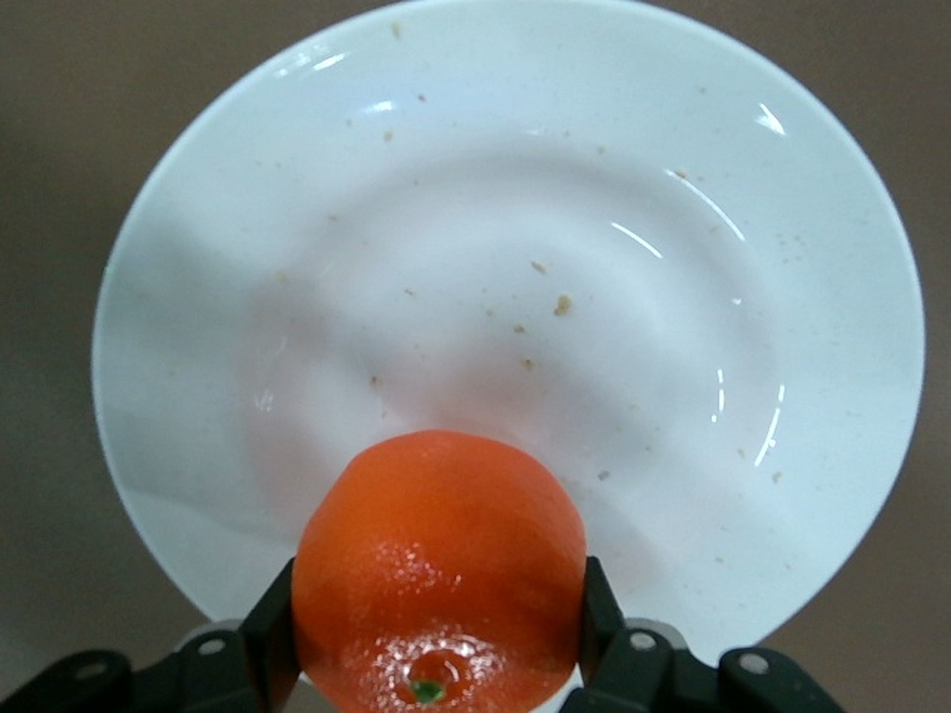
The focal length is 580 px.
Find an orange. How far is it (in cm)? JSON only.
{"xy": [437, 583], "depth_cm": 11.6}
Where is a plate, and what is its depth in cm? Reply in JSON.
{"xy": [569, 230], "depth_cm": 15.5}
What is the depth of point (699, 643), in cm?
18.4
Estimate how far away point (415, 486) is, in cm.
12.9
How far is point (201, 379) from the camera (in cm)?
16.3
